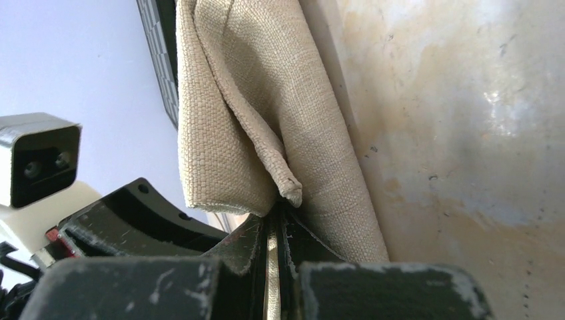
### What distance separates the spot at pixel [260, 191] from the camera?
roughly 11.0 cm

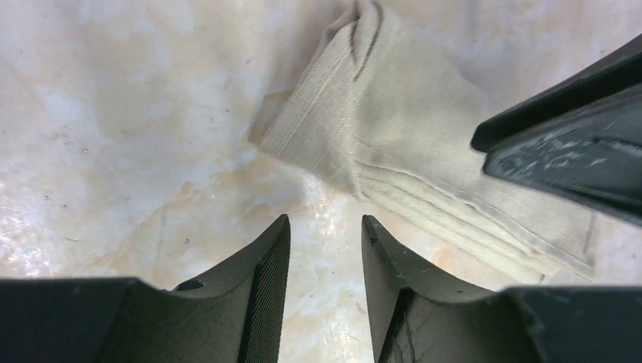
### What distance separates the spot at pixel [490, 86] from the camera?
roughly 21.8 cm

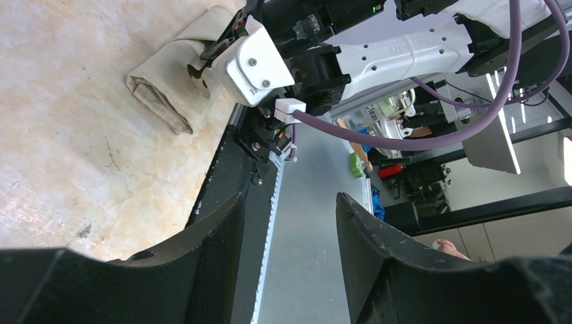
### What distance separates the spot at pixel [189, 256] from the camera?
roughly 7.1 cm

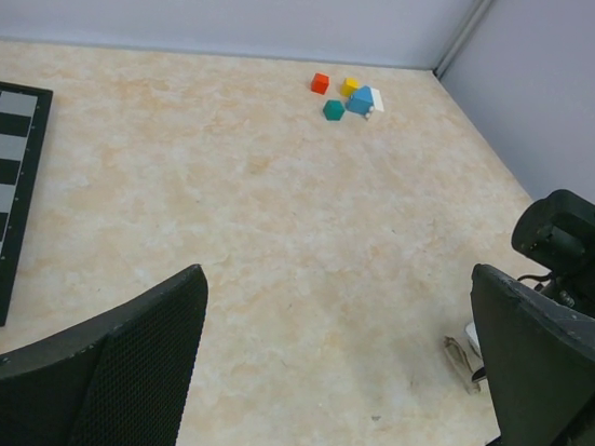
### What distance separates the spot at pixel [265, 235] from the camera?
roughly 60.6 cm

